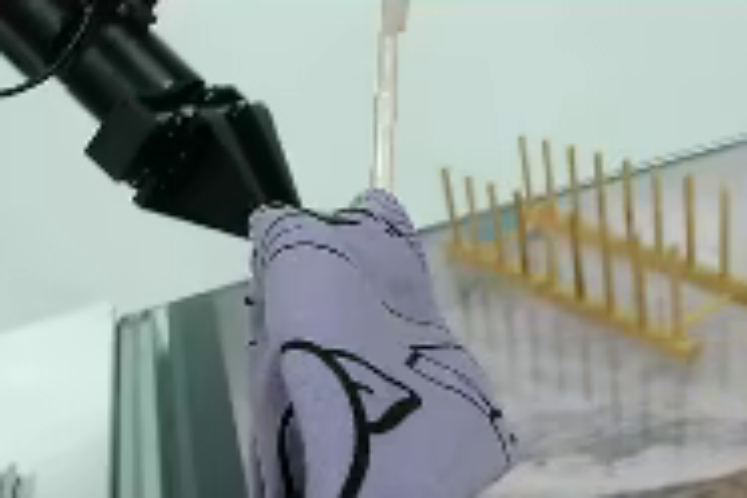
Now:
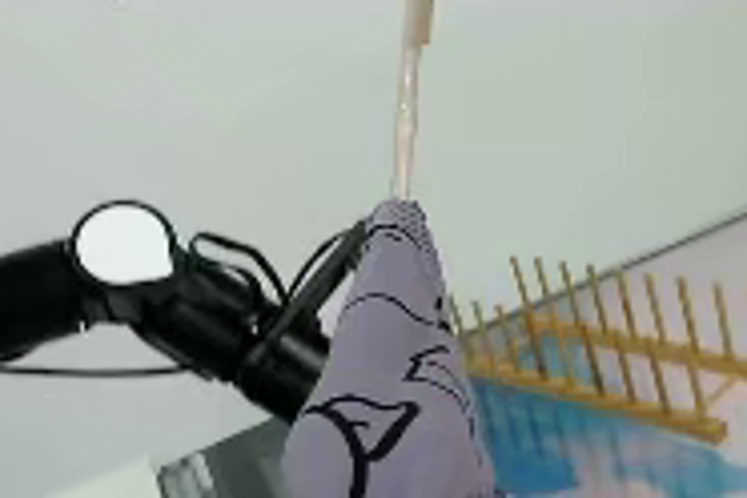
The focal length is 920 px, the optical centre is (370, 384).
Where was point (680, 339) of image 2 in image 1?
[677, 251]
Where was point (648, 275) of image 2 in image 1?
[657, 178]
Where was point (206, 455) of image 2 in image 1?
[169, 311]
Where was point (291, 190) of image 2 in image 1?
[283, 35]
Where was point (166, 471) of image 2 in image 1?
[126, 321]
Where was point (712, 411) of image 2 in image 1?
[689, 331]
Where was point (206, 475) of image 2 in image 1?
[165, 332]
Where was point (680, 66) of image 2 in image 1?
out of view
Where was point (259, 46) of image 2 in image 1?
out of view
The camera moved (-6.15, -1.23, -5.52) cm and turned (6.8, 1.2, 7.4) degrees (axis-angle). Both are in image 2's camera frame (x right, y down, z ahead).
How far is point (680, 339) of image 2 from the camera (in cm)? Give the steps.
Match in image 1: (677, 251)
Lens distortion: small
Without the rotation = (677, 251) rotated by (-6.8, -1.2, -7.4) degrees = (640, 325)
Disparity in x = 640 - 680 = -40 px
Pixels from centre = 640 - 370 = 270 px
Depth = (focal length · move right - pixels from centre · move ahead) / disparity = (920 · (-6.15) - 270 · (-5.52)) / (-40) = (-5658 - (-1490.4)) / (-40) = -4167.6 / (-40) = 104.2 cm
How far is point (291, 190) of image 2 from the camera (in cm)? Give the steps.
Match in image 1: (283, 35)
Lens distortion: small
Without the rotation = (283, 35) rotated by (-6.8, -1.2, -7.4) degrees = (231, 169)
Disparity in x = 231 - 291 = -60 px
Pixels from centre = 231 - 370 = -139 px
Depth = (focal length · move right - pixels from centre · move ahead) / disparity = (920 · (-6.15) - (-139) · (-5.52)) / (-60) = (-5658 - 767.28) / (-60) = -6425.28 / (-60) = 107.1 cm
